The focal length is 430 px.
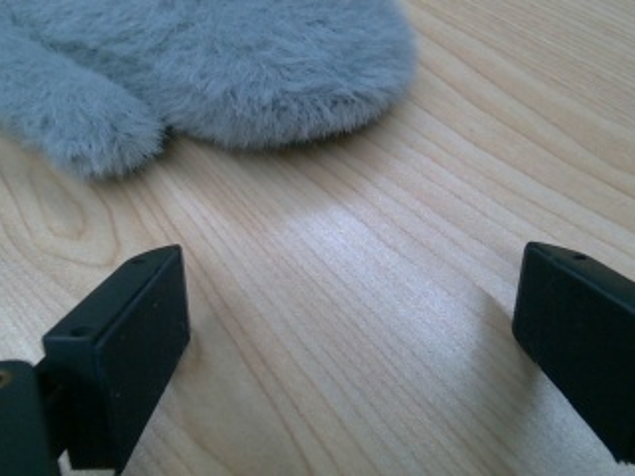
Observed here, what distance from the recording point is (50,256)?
4.38 inches

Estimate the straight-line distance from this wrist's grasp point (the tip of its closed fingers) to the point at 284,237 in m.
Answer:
0.018

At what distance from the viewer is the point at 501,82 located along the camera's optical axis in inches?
5.66

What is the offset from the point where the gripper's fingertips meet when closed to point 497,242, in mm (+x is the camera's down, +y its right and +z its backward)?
(-5, 40, -2)

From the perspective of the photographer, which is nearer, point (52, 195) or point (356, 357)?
point (356, 357)

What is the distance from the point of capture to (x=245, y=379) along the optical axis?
97 mm

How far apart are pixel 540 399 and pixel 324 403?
4.8cm

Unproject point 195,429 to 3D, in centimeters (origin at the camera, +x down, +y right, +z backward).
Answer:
(4.1, -2.6, -9.2)

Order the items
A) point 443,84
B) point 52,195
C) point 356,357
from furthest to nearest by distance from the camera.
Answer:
point 443,84 → point 52,195 → point 356,357

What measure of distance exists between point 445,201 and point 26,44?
128mm

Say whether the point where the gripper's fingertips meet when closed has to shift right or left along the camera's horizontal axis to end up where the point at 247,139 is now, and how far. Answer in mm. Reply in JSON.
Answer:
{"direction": "left", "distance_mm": 27}

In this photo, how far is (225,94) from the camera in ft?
0.374

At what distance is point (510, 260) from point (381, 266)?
0.034 m

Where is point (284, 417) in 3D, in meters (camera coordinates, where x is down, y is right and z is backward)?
(0.039, -0.007, -0.093)

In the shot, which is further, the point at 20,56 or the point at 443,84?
the point at 443,84

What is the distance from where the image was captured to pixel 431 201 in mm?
121

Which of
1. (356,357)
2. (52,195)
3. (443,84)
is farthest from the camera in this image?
(443,84)

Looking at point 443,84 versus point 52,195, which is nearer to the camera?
point 52,195

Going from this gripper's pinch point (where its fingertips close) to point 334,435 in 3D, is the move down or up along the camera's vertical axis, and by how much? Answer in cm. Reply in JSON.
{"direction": "down", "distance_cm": 3.6}

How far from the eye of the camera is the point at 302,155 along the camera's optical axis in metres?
0.128

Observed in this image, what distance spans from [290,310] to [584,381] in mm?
61

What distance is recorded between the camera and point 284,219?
118 mm

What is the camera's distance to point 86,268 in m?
0.110

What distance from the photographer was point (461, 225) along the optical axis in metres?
0.117

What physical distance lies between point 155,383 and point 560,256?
0.245ft

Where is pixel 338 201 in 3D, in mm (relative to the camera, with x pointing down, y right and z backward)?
(-10, 6, -120)

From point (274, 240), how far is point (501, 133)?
0.077m
